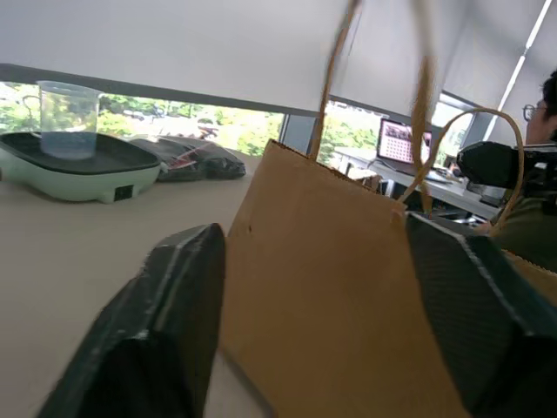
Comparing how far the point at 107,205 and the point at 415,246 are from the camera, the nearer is the point at 415,246.
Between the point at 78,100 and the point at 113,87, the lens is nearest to the point at 78,100.
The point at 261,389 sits 21.9 cm from the camera.
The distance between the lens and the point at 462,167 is 20.9 cm.
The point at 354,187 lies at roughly 16.7 cm from the camera.
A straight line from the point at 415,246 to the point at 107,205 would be 42.6 cm long.
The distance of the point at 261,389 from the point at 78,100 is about 43.8 cm.
